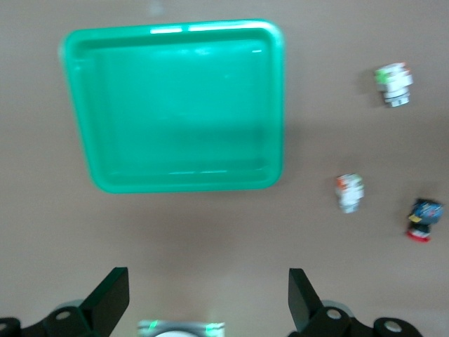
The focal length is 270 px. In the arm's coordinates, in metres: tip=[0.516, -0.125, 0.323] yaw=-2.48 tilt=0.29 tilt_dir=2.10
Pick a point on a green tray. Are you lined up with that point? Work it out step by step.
Green tray: at (179, 29)
Going straight down, the gripper lands at: (227, 136)
Offset right in the picture ≈ -0.066 m
Offset up in the picture ≈ 0.168 m
Picture right, in the arm's axes = (cos(yaw), sin(yaw)) = (cos(-2.48), sin(-2.48)) = (-0.789, -0.614)
Picture up, in the arm's axes = (-sin(yaw), cos(yaw)) = (0.614, -0.789)
Move = offset right · picture right + offset up · picture up = -0.066 · (-0.789, -0.614) + 0.168 · (0.614, -0.789) = (0.155, -0.092) m
New position = tip + move = (0.516, -0.125) + (0.155, -0.092) = (0.671, -0.217) m
Distance to move = √(0.155² + (-0.092)²) = 0.180 m
Lined up (within 0.02 m)? 0.180 ≥ 0.02, so no
